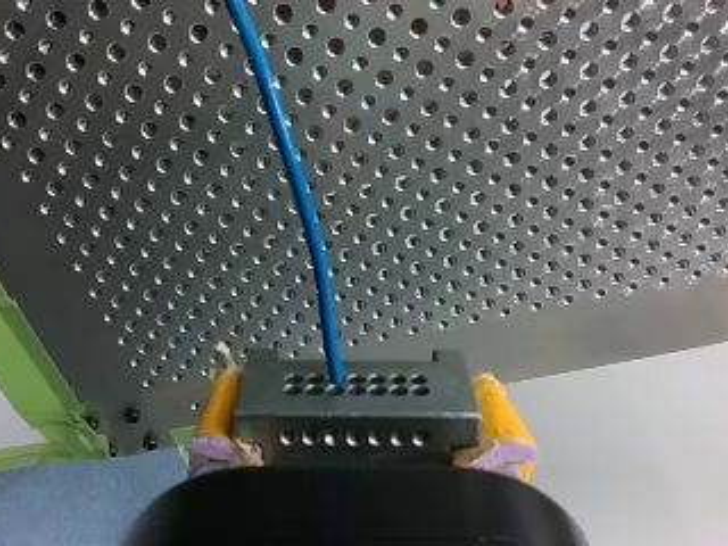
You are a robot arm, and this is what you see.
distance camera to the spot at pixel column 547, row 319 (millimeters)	448
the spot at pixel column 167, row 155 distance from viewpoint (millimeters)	354
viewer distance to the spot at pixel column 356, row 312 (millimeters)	430
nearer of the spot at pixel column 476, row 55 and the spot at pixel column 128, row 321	spot at pixel column 476, row 55
